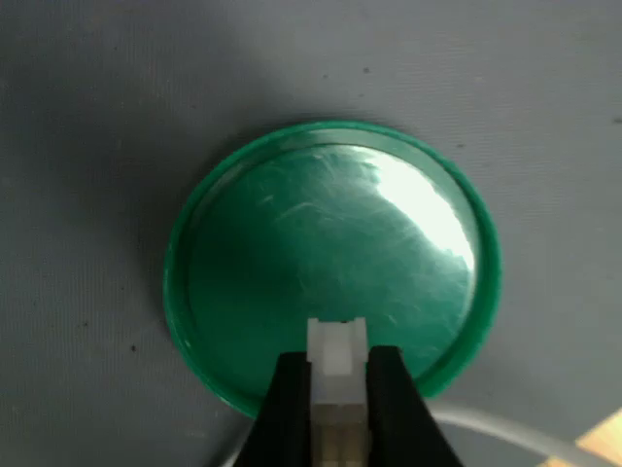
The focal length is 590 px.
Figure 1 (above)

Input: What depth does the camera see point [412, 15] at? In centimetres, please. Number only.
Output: 13.8
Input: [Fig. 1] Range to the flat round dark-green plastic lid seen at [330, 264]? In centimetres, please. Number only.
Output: 15.5
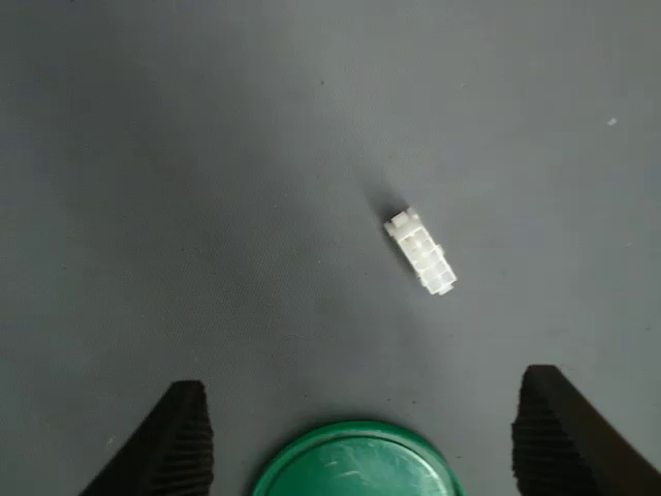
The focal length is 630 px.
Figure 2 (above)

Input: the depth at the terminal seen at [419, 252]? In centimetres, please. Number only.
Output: 20.2
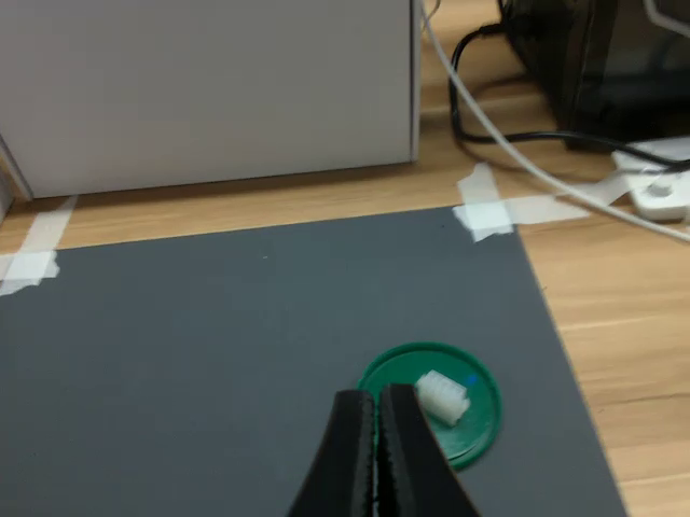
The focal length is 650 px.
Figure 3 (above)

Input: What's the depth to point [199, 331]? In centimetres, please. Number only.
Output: 44.9
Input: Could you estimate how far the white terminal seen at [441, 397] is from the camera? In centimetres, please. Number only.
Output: 37.6
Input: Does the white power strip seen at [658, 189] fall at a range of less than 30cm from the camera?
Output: No.
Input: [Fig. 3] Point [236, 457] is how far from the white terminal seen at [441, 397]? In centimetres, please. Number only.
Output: 12.2
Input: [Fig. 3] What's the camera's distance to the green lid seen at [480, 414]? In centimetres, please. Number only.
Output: 37.7
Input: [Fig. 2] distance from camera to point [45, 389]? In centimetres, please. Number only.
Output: 23.2
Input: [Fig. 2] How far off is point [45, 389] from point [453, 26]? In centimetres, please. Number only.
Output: 19.2
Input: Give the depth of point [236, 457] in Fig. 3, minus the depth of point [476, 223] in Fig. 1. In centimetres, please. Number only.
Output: 22.3
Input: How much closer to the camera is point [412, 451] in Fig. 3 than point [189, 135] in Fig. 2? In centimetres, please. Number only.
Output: 7.0
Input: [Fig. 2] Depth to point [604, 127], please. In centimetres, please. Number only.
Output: 21.5
